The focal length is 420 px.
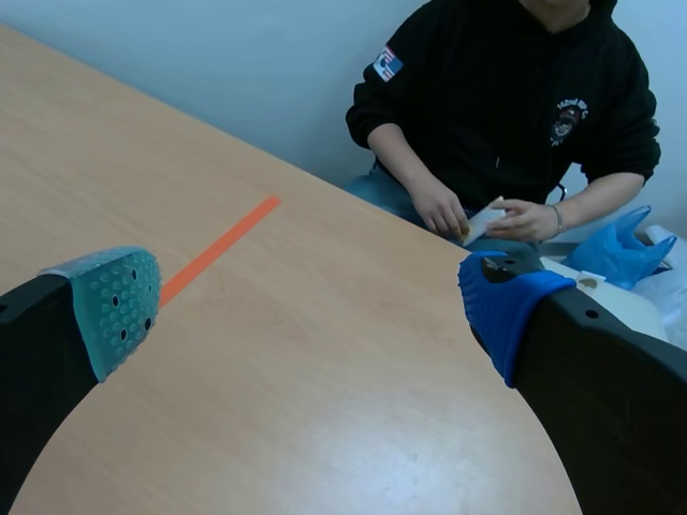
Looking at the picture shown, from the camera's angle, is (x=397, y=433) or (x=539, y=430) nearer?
(x=397, y=433)

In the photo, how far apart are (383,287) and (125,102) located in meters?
0.557

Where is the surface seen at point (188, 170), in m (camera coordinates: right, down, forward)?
(-0.243, -0.128, 0.628)

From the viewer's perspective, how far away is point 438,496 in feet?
1.258

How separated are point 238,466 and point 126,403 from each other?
0.118 meters

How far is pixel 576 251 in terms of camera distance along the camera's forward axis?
1.678 meters

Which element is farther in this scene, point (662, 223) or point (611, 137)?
point (662, 223)

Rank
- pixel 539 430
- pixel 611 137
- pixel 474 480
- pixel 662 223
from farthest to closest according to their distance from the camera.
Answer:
pixel 662 223, pixel 611 137, pixel 539 430, pixel 474 480

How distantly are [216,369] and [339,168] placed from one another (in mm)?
900

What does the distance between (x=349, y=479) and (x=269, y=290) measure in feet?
0.745

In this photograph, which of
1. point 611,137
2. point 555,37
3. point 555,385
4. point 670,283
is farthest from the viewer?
point 670,283

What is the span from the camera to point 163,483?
1.119 feet

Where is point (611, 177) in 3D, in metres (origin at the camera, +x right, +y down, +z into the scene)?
(0.539, -0.161, 0.857)

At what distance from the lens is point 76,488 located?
32.5 centimetres

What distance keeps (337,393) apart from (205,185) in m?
0.363

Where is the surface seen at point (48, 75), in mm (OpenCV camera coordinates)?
(-526, -315, 724)

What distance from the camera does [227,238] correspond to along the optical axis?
0.549 m

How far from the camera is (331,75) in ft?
3.418

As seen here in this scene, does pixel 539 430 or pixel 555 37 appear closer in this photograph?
pixel 539 430

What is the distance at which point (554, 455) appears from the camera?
438 mm

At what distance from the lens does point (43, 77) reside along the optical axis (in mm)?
714

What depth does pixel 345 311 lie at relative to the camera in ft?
1.673

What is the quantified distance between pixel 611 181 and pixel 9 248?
1004 mm
